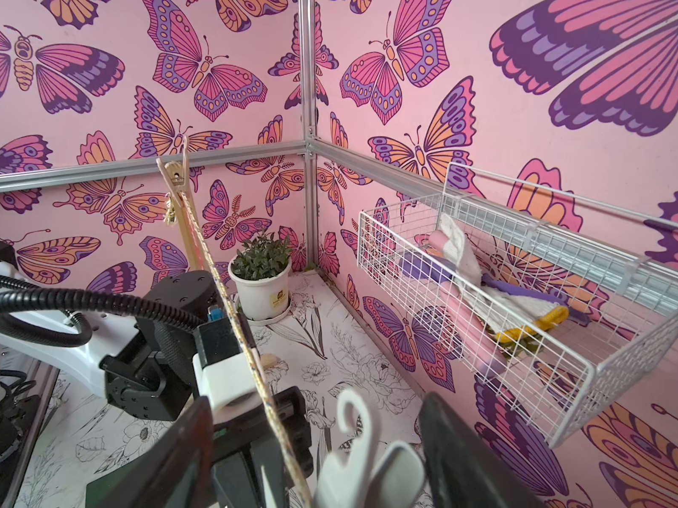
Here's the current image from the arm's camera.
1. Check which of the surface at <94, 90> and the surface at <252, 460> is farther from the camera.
The surface at <94, 90> is further.
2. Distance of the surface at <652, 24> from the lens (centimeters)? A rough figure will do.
Maybe 27 cm.
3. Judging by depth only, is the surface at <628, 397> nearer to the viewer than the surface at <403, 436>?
Yes.
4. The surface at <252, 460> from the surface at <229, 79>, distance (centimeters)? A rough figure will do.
That's roughly 76 cm.
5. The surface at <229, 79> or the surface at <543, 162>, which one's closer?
Looks like the surface at <543, 162>.
